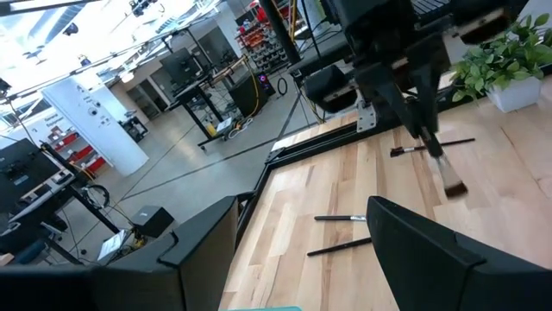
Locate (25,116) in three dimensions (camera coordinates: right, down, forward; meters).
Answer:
(-4.149, -0.687, 4.534)

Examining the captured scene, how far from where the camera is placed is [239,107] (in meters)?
4.745

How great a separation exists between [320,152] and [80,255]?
12.885 ft

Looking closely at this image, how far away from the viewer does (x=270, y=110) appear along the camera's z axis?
458.8 cm

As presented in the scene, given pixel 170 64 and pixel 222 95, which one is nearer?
pixel 170 64

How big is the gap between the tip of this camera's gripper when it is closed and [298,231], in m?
0.472

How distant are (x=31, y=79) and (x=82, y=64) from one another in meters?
0.811

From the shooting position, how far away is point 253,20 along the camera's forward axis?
216.88 inches

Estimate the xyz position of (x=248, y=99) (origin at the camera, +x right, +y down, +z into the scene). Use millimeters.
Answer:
(-510, -1005, 4827)

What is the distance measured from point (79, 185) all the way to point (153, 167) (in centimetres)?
253.2

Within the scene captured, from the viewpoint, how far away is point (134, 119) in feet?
18.887

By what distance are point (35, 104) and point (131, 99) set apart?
1526mm

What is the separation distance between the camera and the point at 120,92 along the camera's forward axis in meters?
5.592

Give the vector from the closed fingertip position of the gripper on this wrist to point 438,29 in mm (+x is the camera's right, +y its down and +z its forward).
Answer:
(129, -131, 131)

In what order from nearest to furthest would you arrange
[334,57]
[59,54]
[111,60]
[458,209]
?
[458,209], [334,57], [59,54], [111,60]

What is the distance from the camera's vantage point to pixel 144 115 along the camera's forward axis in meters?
5.824

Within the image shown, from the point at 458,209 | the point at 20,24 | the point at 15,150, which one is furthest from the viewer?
the point at 20,24

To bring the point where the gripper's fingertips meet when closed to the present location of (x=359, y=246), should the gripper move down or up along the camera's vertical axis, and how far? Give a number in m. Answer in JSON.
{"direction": "down", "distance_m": 0.125}

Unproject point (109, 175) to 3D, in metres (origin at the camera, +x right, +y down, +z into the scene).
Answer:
(-3.485, 0.365, 5.742)

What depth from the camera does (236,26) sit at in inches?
218.87

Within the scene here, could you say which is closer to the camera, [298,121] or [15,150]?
[15,150]

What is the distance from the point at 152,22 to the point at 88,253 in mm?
4174

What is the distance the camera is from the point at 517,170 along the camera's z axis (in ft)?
1.348

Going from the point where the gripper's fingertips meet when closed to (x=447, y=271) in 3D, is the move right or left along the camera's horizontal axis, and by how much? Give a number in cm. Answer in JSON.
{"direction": "right", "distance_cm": 2.9}

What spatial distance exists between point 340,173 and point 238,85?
4352 millimetres

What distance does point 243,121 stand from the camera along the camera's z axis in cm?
472.8

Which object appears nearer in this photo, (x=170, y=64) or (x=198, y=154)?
(x=170, y=64)
